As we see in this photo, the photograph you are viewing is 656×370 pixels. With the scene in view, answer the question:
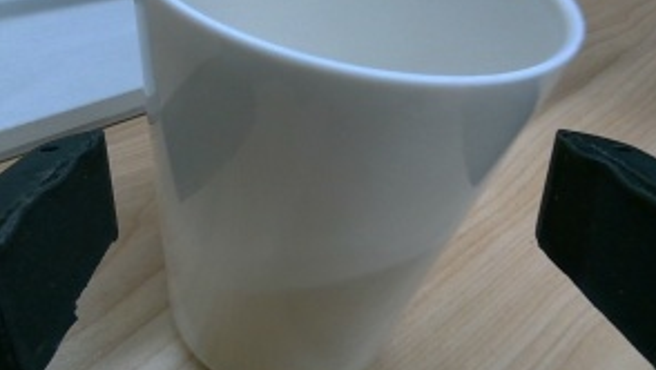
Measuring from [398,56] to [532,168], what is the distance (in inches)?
5.04

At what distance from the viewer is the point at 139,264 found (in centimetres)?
14.9

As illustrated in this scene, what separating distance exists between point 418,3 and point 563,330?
0.385 feet

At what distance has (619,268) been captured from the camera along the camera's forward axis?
0.079 m

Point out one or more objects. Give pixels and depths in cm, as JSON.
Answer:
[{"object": "white cup", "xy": [344, 132], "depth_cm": 6.5}]

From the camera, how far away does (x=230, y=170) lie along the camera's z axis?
74mm

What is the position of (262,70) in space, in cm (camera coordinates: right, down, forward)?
(-0.8, -1.4, 6.0)

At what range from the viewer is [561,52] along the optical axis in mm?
72

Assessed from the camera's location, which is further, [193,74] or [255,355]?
[255,355]

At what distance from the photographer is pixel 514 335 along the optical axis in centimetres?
16.0

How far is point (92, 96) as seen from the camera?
17.9 cm

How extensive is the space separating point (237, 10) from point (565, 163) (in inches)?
3.08

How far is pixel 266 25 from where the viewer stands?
0.394 feet

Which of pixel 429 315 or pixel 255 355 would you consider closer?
pixel 255 355

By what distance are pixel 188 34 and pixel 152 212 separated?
4.50 inches

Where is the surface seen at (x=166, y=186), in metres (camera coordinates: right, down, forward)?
(-0.032, 0.000, 0.092)

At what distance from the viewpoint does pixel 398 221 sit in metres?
0.080

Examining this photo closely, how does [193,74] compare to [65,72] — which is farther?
[65,72]
